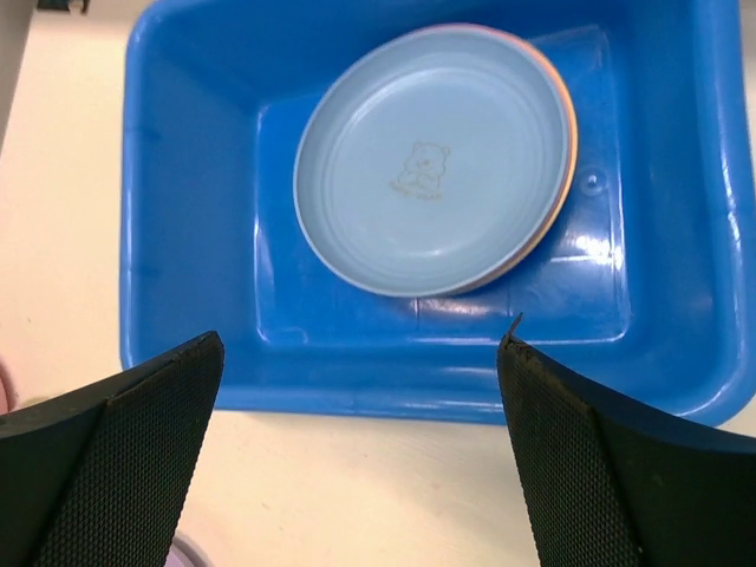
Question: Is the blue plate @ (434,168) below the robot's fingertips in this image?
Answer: no

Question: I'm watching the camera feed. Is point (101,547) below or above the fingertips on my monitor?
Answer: below

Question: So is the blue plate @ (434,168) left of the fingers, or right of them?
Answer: right

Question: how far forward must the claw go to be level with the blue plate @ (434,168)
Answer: about 22.3 centimeters

